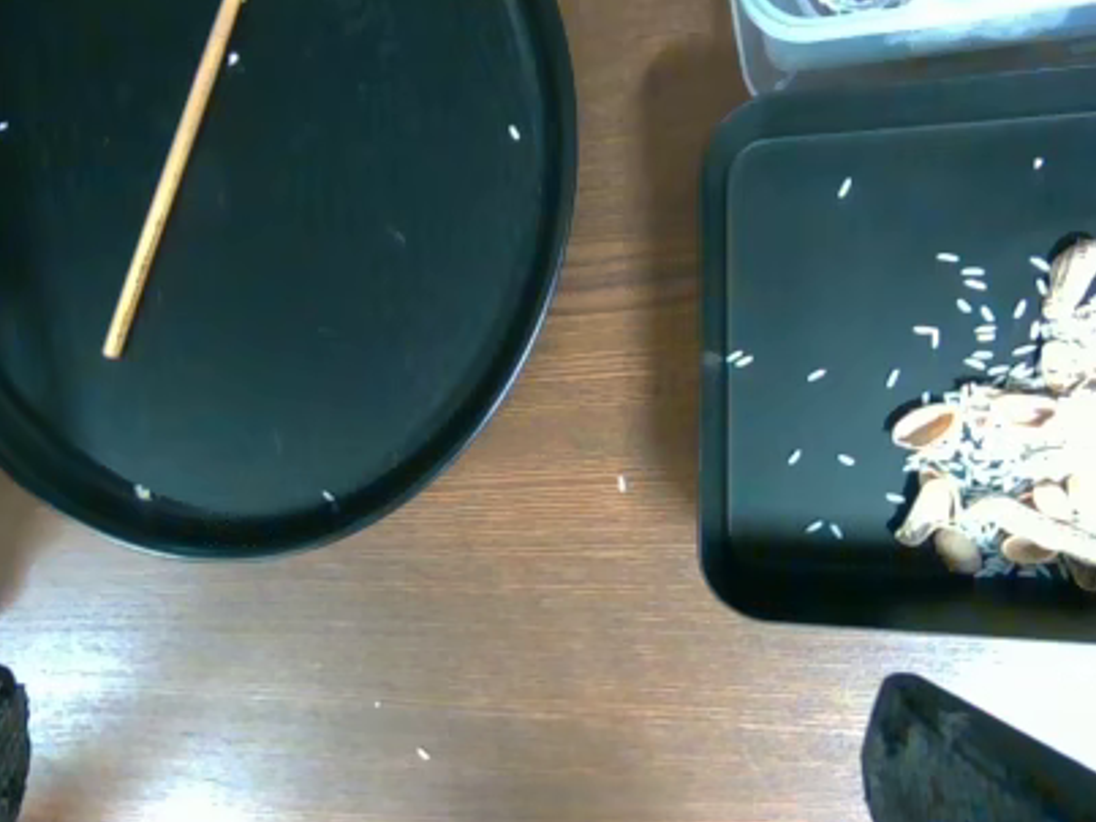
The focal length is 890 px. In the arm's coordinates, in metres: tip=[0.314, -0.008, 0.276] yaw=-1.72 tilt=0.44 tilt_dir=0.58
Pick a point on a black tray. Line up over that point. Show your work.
Black tray: at (825, 276)
Spot straight below the gripper: (651, 409)
Error right in the picture ≈ 0.064 m
Error up in the picture ≈ 0.055 m
Picture right, in the arm's axes = (cos(yaw), sin(yaw)) = (cos(-1.72), sin(-1.72)) = (-0.149, -0.989)
Picture up, in the arm's axes = (-sin(yaw), cos(yaw)) = (0.989, -0.149)
Move = error right × picture right + error up × picture up = 0.064 × (-0.149, -0.989) + 0.055 × (0.989, -0.149) = (0.045, -0.071) m
Target = tip + move = (0.314, -0.008) + (0.045, -0.071) = (0.359, -0.079) m
Distance to move = √(0.045² + (-0.071)²) = 0.084 m
Lined up already (within 0.02 m)? 0.084 ≥ 0.02, so no
